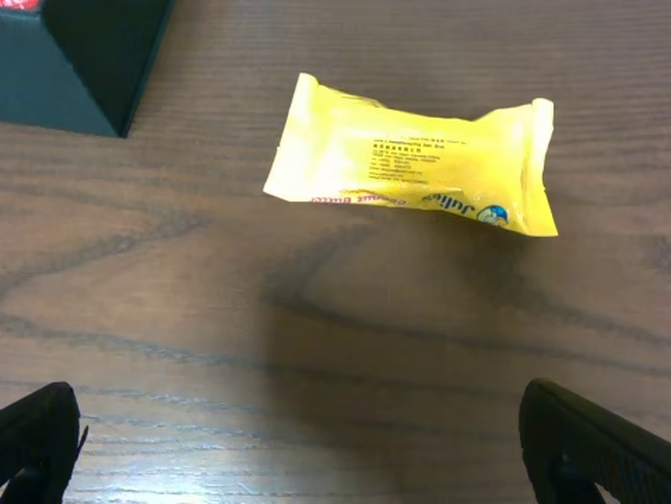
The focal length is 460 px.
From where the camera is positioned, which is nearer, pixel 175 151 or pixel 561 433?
pixel 561 433

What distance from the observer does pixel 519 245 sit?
0.22 metres

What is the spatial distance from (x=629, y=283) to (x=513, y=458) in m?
0.10

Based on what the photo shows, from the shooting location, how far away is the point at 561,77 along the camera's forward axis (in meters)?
0.25

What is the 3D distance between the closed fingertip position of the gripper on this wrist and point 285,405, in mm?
99

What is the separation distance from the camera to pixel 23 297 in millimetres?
194

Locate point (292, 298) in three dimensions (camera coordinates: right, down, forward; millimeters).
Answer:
(-20, 21, 203)

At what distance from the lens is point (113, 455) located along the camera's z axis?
176 millimetres

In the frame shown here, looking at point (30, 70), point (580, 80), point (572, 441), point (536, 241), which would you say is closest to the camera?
point (572, 441)

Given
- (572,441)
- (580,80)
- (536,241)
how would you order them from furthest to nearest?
(580,80) > (536,241) > (572,441)

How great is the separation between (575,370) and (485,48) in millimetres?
172

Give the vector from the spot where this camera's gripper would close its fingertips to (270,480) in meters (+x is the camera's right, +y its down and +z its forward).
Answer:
(-0.017, 0.057, 0.084)

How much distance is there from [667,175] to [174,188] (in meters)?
0.24

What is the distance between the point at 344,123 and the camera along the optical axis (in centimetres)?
20.9

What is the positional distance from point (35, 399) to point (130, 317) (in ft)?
0.39

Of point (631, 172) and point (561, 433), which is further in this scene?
point (631, 172)

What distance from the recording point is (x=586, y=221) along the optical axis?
22.6 cm

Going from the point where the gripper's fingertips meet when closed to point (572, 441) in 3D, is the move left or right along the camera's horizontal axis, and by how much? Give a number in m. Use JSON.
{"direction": "right", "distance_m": 0.048}

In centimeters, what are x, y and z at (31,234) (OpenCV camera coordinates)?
(-14.6, -0.8, 20.3)

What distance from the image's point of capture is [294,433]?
18.5cm

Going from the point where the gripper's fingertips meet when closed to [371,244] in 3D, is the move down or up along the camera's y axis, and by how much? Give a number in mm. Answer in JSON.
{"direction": "up", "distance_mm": 38}

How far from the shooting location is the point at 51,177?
0.701ft

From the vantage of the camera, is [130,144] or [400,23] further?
[400,23]

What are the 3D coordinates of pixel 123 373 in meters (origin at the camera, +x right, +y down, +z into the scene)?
(-0.091, 0.052, 0.187)

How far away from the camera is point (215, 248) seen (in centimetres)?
20.8

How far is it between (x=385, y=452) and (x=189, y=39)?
0.763ft

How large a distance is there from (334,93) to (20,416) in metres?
0.19
